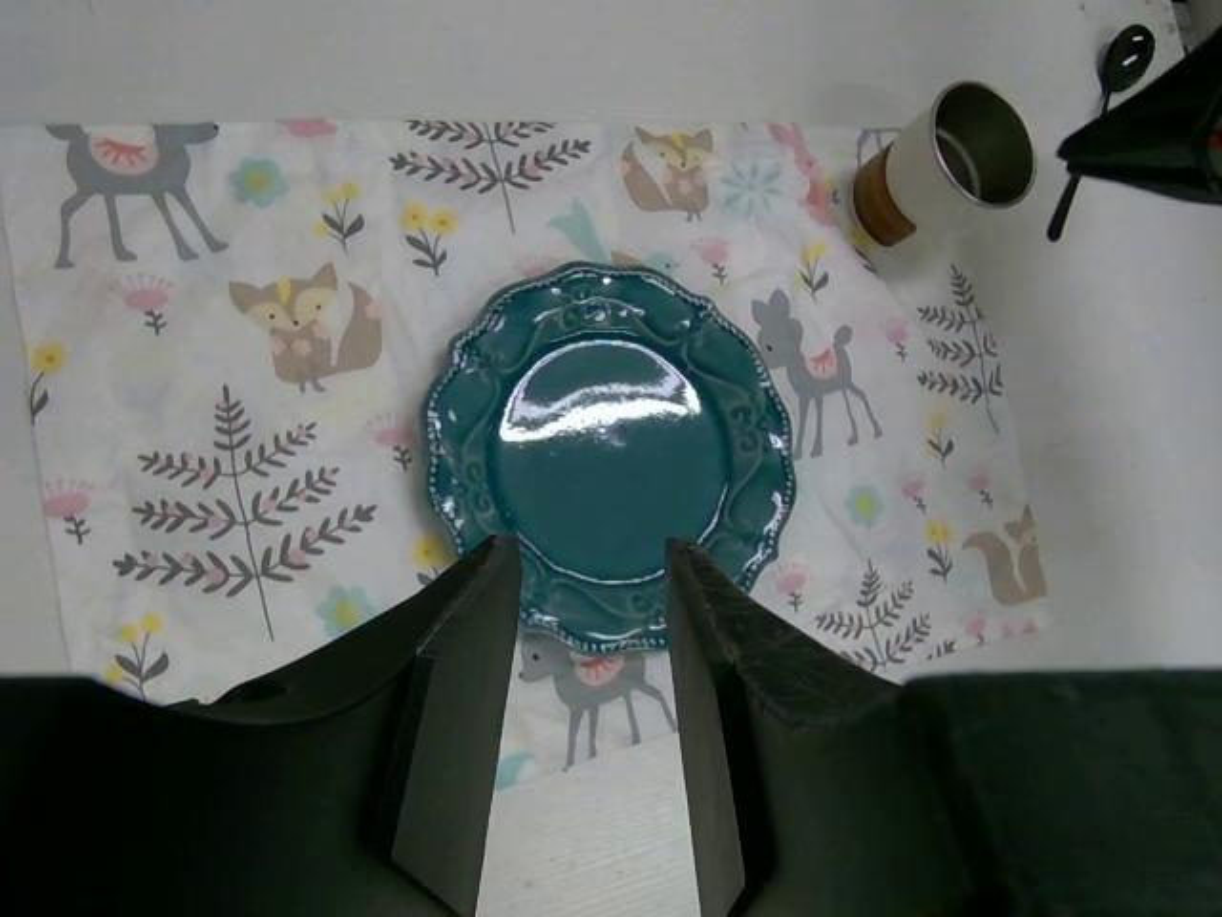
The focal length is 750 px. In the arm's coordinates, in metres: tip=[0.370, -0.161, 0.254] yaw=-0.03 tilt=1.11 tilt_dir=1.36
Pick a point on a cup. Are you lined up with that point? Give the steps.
Cup: at (961, 151)
Going straight down, the gripper lands at: (449, 588)
Offset right in the image ≈ 0.298 m
Offset up in the image ≈ 0.267 m
Image right, in the arm's axes = (cos(yaw), sin(yaw)) = (cos(-0.03), sin(-0.03)) = (1.000, -0.030)
Image up, in the arm's axes = (-sin(yaw), cos(yaw)) = (0.030, 1.000)
Move = offset right · image right + offset up · image up = 0.298 · (1.000, -0.030) + 0.267 · (0.030, 1.000) = (0.306, 0.258) m
New position = tip + move = (0.370, -0.161) + (0.306, 0.258) = (0.676, 0.097) m
Length of the move = √(0.306² + 0.258²) = 0.400 m
Lined up (within 0.02 m)? 0.400 ≥ 0.02, so no
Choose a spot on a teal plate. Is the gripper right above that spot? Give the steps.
Teal plate: at (608, 421)
Going straight down, the gripper lands at: (449, 588)
Offset right in the image ≈ 0.080 m
Offset up in the image ≈ 0.088 m
Image right, in the arm's axes = (cos(yaw), sin(yaw)) = (cos(-0.03), sin(-0.03)) = (1.000, -0.030)
Image up, in the arm's axes = (-sin(yaw), cos(yaw)) = (0.030, 1.000)
Move = offset right · image right + offset up · image up = 0.080 · (1.000, -0.030) + 0.088 · (0.030, 1.000) = (0.083, 0.086) m
New position = tip + move = (0.370, -0.161) + (0.083, 0.086) = (0.453, -0.075) m
Length of the move = √(0.083² + 0.086²) = 0.120 m
Lined up (within 0.02 m)? 0.120 ≥ 0.02, so no
